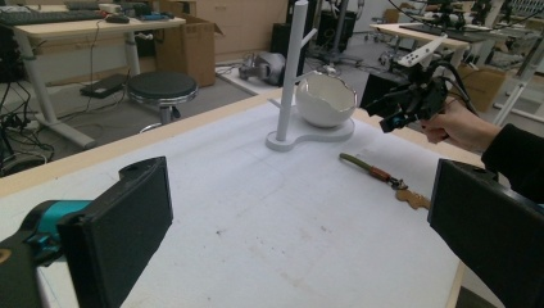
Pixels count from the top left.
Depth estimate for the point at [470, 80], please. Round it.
It's about 271 centimetres away.
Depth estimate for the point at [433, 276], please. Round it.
It's about 35 centimetres away.
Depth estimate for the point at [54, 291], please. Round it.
It's about 29 centimetres away.
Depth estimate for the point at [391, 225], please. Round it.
It's about 42 centimetres away.
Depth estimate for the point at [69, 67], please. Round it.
It's about 169 centimetres away.
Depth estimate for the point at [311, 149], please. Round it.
It's about 57 centimetres away.
